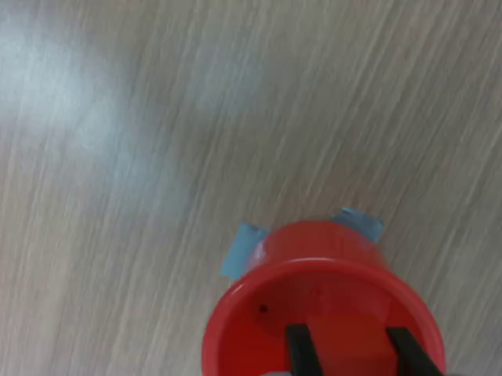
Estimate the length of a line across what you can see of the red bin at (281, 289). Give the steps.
Real span ≈ 7.6 cm
Edges: (221, 298), (420, 298)
Span in pixels = 420 - 221 = 199 px
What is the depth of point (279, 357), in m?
0.248
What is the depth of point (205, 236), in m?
0.262
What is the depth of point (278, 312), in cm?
26.1
